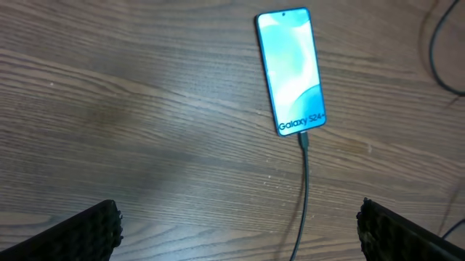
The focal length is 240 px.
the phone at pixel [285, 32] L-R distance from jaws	Right: 6.6 cm.
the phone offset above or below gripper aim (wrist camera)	Up: 5.3 cm.
